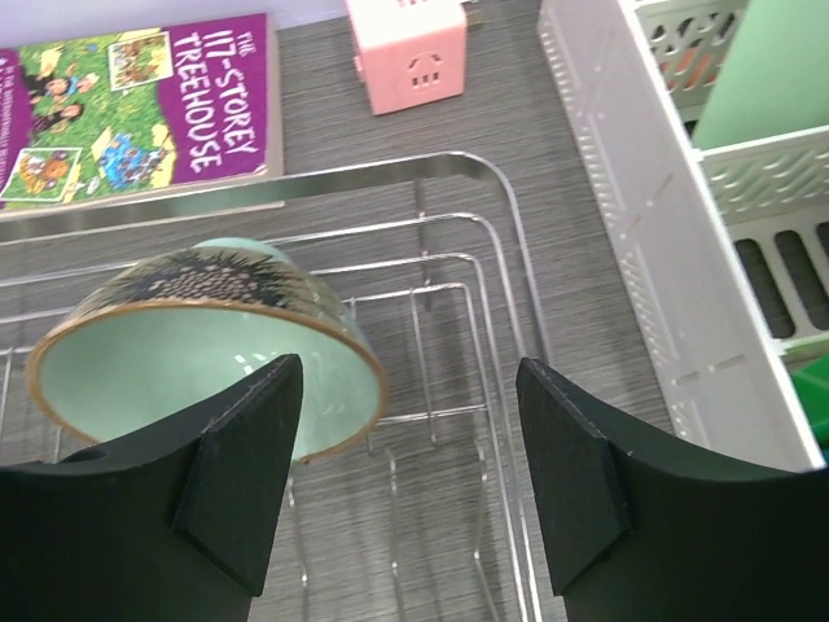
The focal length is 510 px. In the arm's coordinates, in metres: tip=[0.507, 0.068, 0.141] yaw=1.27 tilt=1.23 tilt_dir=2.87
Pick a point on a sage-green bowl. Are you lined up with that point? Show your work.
Sage-green bowl: at (139, 333)
Going straight down, the gripper lands at: (428, 426)
Offset right in the image ≈ -0.096 m
Offset up in the image ≈ 0.018 m
Image right, in the arm's axes = (cos(yaw), sin(yaw)) = (cos(1.27), sin(1.27)) = (0.296, 0.955)
Image up, in the arm's axes = (-sin(yaw), cos(yaw)) = (-0.955, 0.296)
Move = offset right × image right + offset up × image up = -0.096 × (0.296, 0.955) + 0.018 × (-0.955, 0.296) = (-0.046, -0.086) m
Target = tip + move = (0.507, 0.068) + (-0.046, -0.086) = (0.461, -0.018) m
Distance to move = √((-0.046)² + (-0.086)²) = 0.098 m
Lined up (within 0.02 m)? 0.098 ≥ 0.02, so no
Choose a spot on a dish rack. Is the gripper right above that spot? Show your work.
Dish rack: at (404, 525)
Going straight down, the gripper lands at: (428, 426)
Offset right in the image ≈ -0.011 m
Offset up in the image ≈ -0.048 m
Image right, in the arm's axes = (cos(yaw), sin(yaw)) = (cos(1.27), sin(1.27)) = (0.296, 0.955)
Image up, in the arm's axes = (-sin(yaw), cos(yaw)) = (-0.955, 0.296)
Move = offset right × image right + offset up × image up = -0.011 × (0.296, 0.955) + (-0.048) × (-0.955, 0.296) = (0.043, -0.025) m
Target = tip + move = (0.507, 0.068) + (0.043, -0.025) = (0.550, 0.043) m
Distance to move = √(0.043² + (-0.025)²) = 0.050 m
Lined up (within 0.02 m)? 0.050 ≥ 0.02, so no
